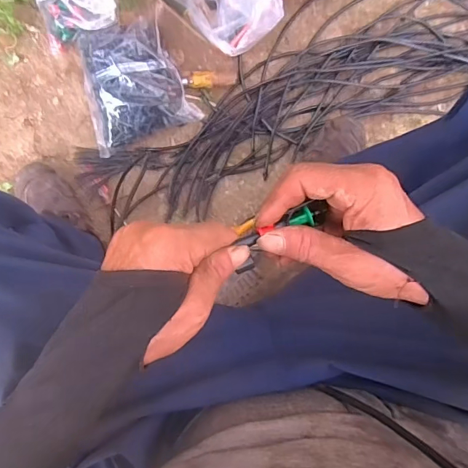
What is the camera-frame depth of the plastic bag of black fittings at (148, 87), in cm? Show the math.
Edge pixels: (108, 27), (151, 135)
Actual span across the view ≈ 20.1 cm
Span in the image = √((151 − 108)² + (135 − 27)²) = 116 px
Focal length ≈ 420 px
Depth = focal length × actual span / span in the image = 420 × 20.1 / 116 = 72.8 cm
